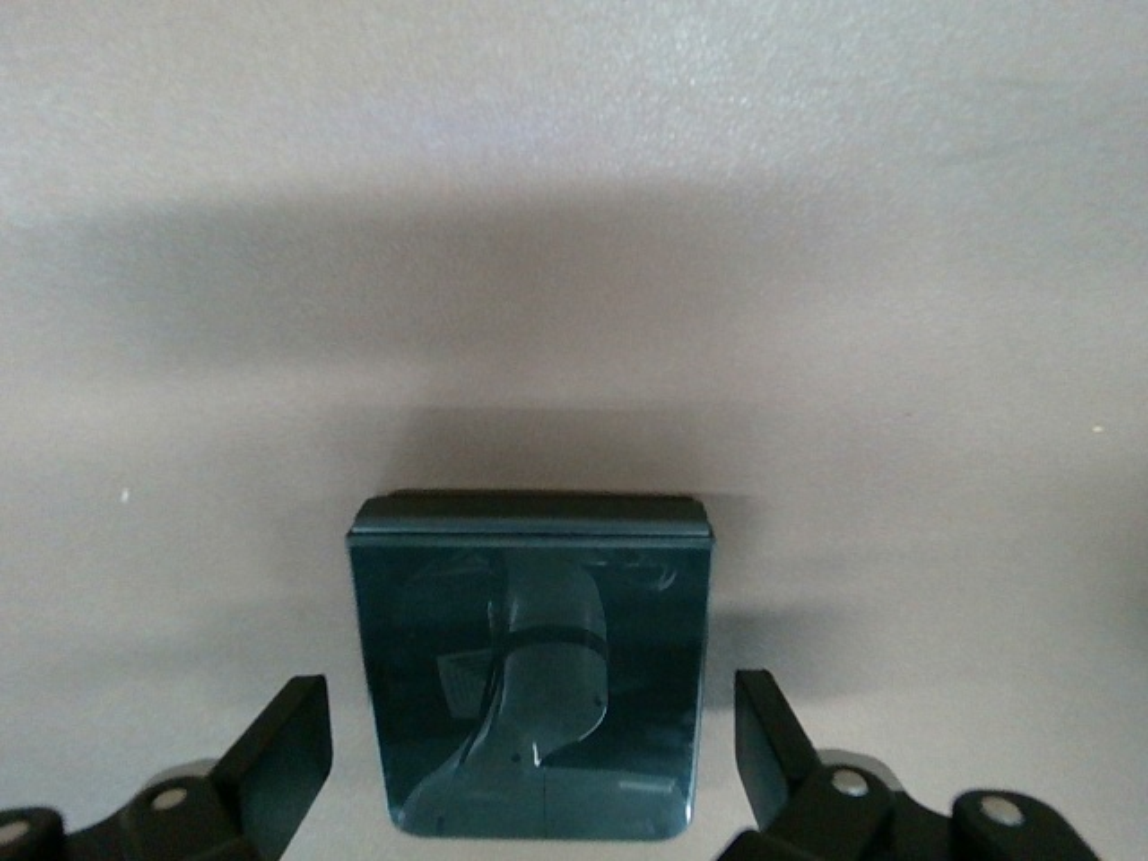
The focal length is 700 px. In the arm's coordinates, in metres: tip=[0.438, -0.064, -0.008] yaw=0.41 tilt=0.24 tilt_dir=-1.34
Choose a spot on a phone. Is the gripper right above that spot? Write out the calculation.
Phone: at (530, 660)
Spot straight below the gripper: (532, 686)
Error right in the image ≈ 0.002 m
Error up in the image ≈ 0.021 m
Image right, in the arm's axes = (cos(yaw), sin(yaw)) = (cos(0.41), sin(0.41)) = (0.917, 0.399)
Image up, in the arm's axes = (-sin(yaw), cos(yaw)) = (-0.399, 0.917)
Move = error right × image right + error up × image up = 0.002 × (0.917, 0.399) + 0.021 × (-0.399, 0.917) = (-0.007, 0.020) m
Target = tip + move = (0.438, -0.064) + (-0.007, 0.020) = (0.431, -0.044) m
Length of the move = √((-0.007)² + 0.020²) = 0.021 m
Lined up (within 0.02 m)? 0.021 ≥ 0.02, so no
